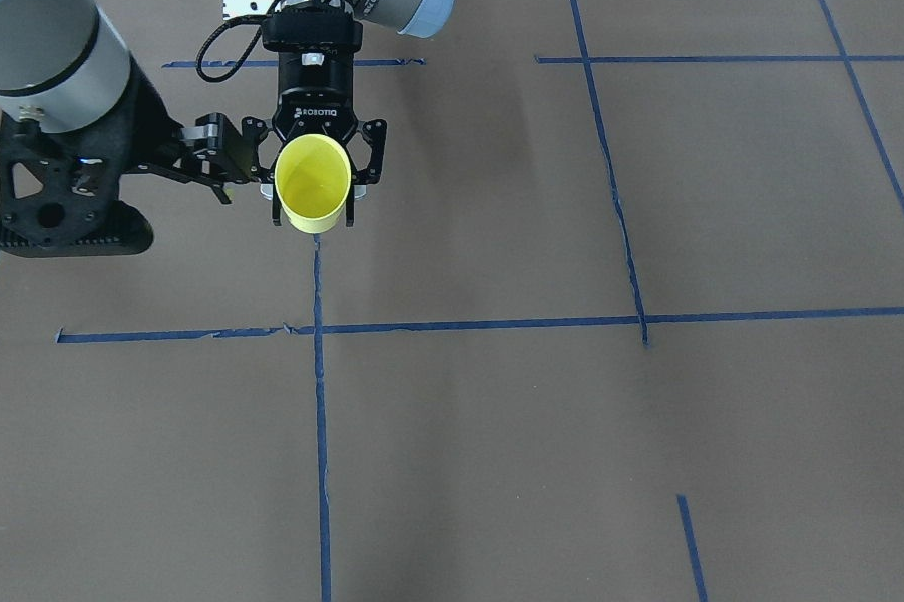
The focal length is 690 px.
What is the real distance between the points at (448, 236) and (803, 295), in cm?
45.8
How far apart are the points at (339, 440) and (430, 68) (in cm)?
54.1
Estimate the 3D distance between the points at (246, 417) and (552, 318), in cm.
38.7
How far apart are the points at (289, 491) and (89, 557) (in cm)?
21.6
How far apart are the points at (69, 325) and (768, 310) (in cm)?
86.3
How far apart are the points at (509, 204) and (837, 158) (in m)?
0.48
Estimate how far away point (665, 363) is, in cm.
84.0
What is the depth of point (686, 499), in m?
0.77
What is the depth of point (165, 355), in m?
0.81
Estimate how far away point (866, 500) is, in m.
0.78
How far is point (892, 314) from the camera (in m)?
0.88
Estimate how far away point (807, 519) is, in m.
0.77
